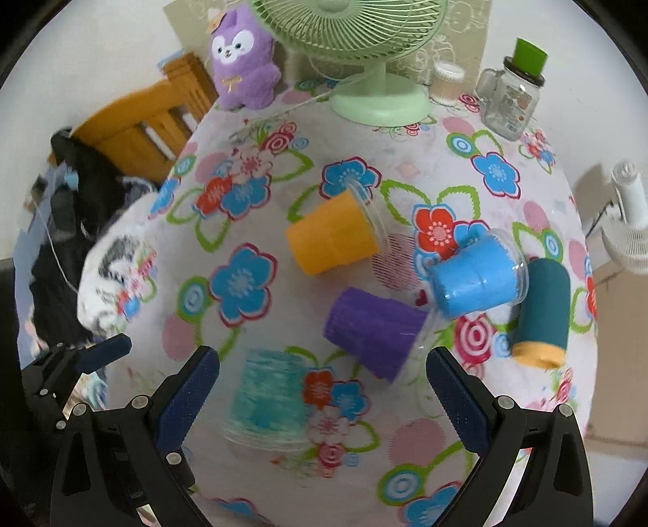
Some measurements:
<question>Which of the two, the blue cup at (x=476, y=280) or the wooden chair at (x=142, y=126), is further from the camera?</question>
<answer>wooden chair</answer>
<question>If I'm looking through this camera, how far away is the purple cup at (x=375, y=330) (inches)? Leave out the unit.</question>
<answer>7.1</answer>
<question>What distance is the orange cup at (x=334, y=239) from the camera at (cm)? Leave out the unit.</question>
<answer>21.5</answer>
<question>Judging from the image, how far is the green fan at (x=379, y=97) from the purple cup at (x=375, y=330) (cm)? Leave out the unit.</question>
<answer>36.3</answer>
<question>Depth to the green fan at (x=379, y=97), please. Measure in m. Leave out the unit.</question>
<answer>0.320</answer>
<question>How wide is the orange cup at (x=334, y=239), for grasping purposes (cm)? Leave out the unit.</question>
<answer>7.5</answer>
